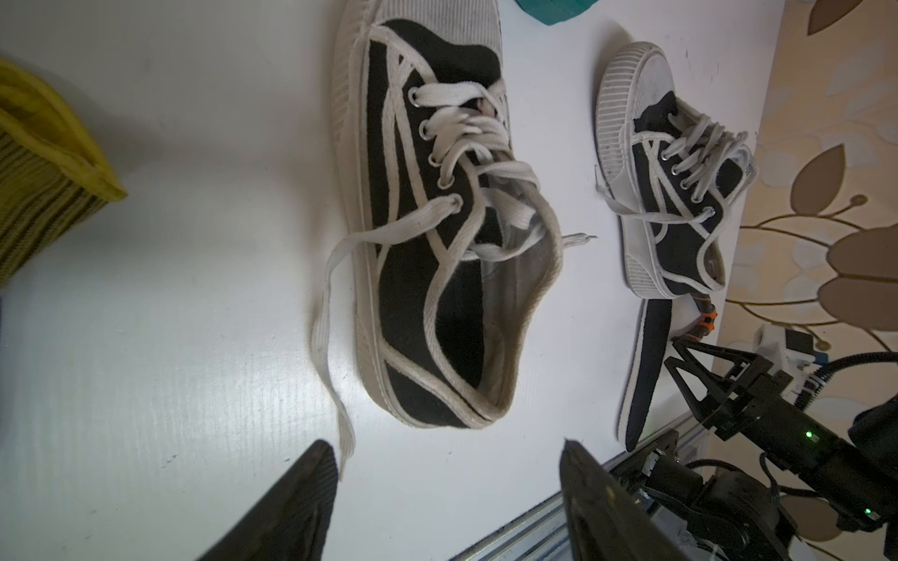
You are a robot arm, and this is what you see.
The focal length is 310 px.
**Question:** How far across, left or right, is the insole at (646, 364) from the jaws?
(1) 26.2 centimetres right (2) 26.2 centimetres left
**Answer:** 1

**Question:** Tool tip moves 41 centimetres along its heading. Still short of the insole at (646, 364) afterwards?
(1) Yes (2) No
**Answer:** 2

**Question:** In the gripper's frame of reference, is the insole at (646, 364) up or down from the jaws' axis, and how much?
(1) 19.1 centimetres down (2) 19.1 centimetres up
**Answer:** 1

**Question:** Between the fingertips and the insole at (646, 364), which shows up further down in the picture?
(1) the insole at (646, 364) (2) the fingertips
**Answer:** 2

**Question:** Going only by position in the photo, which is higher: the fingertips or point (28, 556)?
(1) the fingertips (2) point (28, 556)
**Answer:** 1

